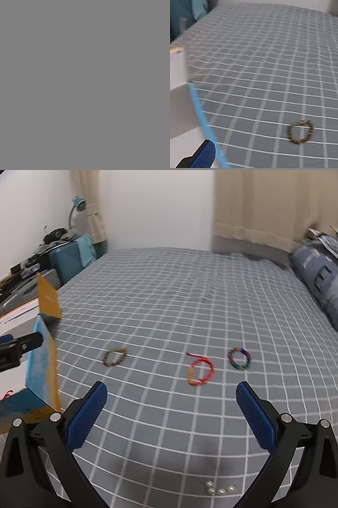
What's the depth to the point at [175, 48]? Report lengths in m. Tell me briefly.
Estimated at 0.446 metres.
Find the distance between the point at [217, 30] and the camera. Report lengths in m. Tell me briefly.
Somewhere near 0.785 metres.
Depth reading at the point at [295, 165]? Report lengths in m. Tell me briefly.
0.251 metres, roughly.
Quick one: depth of the point at [294, 10]? Report lengths in m. Tell me briefly.
Depth: 0.942 metres.
